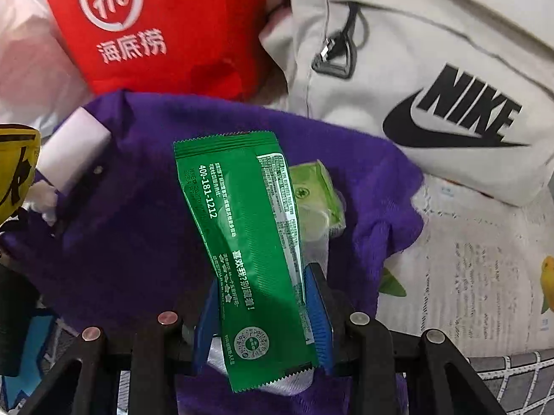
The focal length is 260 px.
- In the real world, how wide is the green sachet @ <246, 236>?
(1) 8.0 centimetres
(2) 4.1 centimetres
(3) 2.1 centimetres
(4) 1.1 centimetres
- 2
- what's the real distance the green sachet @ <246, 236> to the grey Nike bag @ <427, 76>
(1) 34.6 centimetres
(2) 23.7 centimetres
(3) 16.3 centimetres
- 3
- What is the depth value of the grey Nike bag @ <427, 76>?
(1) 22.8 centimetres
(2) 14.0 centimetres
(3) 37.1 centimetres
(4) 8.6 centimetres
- 2
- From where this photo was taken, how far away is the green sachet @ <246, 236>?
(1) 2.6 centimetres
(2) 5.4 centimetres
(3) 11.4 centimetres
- 3
